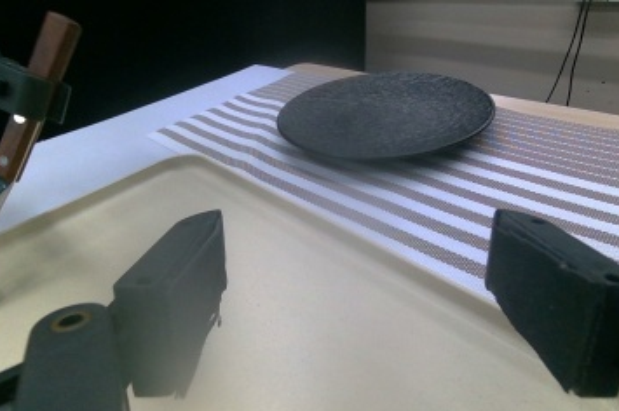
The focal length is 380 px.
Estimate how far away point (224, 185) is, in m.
0.322
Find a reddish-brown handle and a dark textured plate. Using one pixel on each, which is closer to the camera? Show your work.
Reddish-brown handle: at (60, 30), depth ~ 20.6 cm
Dark textured plate: at (387, 115), depth ~ 38.9 cm
Depths: 20.6 < 38.9
Closer: reddish-brown handle
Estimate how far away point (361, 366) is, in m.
0.176
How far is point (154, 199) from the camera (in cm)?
31.7
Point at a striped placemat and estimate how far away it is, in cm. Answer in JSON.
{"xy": [572, 173], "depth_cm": 28.5}
